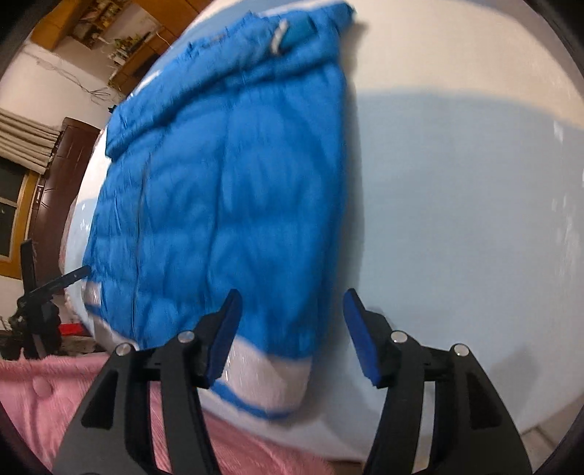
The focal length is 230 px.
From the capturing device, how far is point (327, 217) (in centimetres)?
13.8

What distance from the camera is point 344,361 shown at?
138 mm

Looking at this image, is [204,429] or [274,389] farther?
[274,389]

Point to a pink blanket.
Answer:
(73, 387)

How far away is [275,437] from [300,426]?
0.03m

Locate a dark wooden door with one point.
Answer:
(62,172)

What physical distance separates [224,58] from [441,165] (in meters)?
0.26

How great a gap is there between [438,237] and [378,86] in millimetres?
147

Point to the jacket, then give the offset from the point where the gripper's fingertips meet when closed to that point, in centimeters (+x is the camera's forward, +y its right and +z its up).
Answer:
(226, 183), offset (4.6, -5.5, 8.5)

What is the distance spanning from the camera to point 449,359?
61 millimetres

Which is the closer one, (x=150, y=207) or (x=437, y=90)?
(x=437, y=90)

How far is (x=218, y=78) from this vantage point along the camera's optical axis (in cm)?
20.7

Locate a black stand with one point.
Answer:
(37, 292)

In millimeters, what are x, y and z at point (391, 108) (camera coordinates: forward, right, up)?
(156, 85, 115)

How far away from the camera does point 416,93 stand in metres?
0.15

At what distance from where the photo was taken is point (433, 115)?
0.14 metres

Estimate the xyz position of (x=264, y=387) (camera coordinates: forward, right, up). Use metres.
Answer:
(0.133, -0.019, -0.100)

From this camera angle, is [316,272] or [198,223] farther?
[198,223]

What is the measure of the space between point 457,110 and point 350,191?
132 mm

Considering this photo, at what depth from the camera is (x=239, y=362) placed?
13.9 centimetres

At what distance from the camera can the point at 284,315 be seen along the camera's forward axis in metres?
0.13
